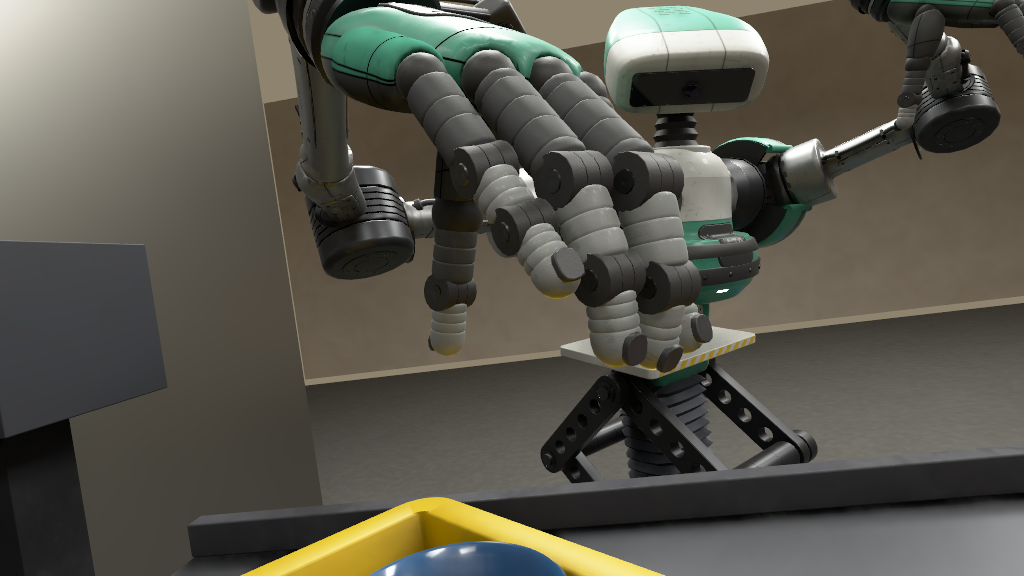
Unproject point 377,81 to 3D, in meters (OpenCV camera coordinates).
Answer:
(-0.040, -0.062, 0.170)

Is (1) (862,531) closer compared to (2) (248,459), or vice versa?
(1) (862,531)

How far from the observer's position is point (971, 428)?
273.2 cm

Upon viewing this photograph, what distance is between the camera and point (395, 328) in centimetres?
705.0

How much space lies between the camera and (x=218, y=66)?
5.038ft

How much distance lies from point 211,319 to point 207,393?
177 mm

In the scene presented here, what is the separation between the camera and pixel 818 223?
6.408 metres

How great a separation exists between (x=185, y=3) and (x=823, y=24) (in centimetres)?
683.3

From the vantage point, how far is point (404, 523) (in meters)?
0.404

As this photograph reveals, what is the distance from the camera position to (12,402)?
2.173ft

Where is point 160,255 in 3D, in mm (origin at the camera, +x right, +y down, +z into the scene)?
(-761, -70, 1232)

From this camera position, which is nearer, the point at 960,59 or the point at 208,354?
the point at 960,59

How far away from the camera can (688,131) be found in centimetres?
84.2

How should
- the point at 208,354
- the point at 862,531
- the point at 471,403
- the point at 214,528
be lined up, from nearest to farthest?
the point at 862,531 → the point at 214,528 → the point at 208,354 → the point at 471,403

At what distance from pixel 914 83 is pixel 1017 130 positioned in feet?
25.036

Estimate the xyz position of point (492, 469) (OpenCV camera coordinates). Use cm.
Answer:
(-10.5, 97.7, 306.2)

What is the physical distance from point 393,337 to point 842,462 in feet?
22.483

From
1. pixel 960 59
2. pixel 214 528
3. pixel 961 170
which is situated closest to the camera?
pixel 214 528

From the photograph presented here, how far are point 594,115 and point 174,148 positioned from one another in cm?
143.9

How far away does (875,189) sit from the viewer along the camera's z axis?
6.320 meters

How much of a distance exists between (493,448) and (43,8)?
2.902 meters

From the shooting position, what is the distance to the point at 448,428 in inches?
157.52

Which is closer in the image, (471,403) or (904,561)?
(904,561)
